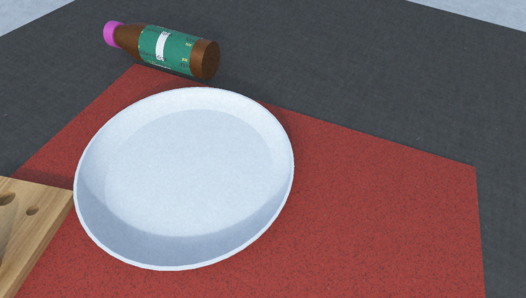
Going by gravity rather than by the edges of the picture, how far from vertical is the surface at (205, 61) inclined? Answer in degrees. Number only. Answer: 1
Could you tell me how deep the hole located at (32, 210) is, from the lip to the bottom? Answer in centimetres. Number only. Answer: 0.4
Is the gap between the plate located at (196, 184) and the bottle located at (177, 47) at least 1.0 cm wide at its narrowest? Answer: yes
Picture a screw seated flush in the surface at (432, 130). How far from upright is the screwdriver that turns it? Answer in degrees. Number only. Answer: 0
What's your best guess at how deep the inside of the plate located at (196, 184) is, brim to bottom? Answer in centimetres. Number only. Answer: 1.6
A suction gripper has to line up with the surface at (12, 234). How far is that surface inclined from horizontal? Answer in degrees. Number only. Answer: 0
